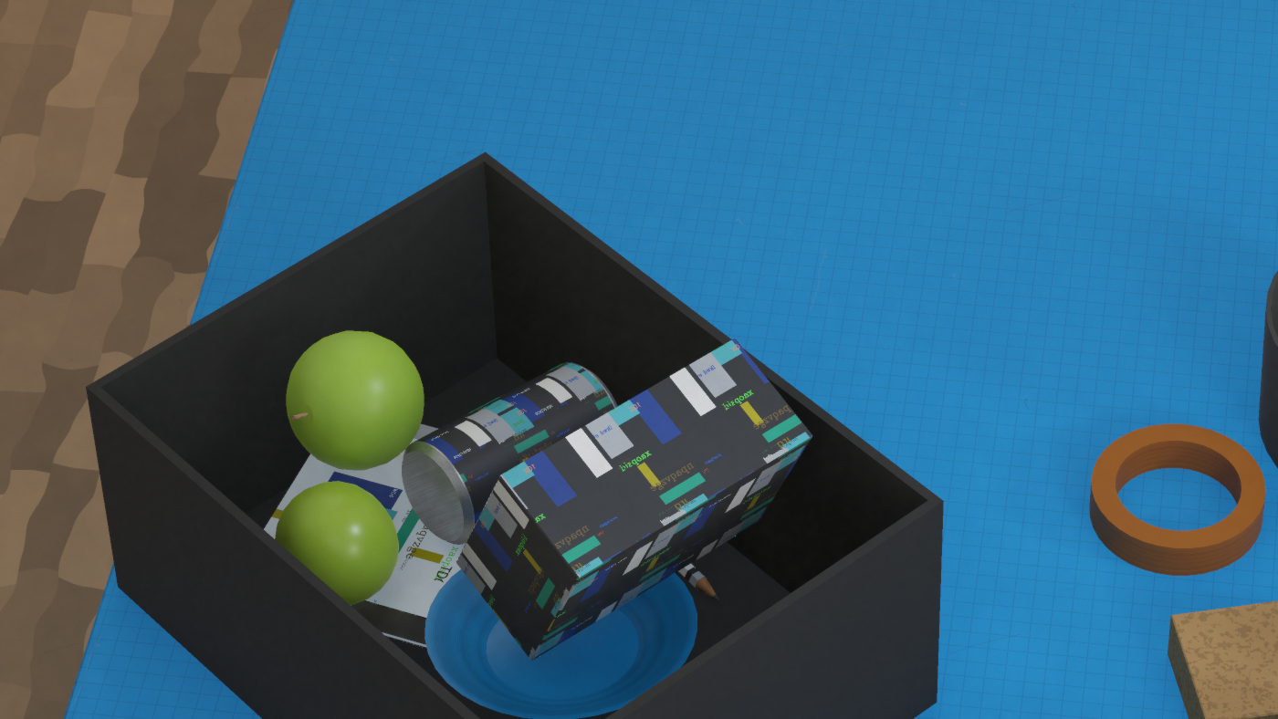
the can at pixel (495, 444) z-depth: 8ft
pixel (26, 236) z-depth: 13ft
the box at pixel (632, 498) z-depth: 8ft
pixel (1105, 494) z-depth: 9ft
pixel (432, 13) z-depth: 10ft
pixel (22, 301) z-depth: 13ft
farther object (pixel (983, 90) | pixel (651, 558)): pixel (983, 90)
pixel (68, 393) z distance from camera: 12ft
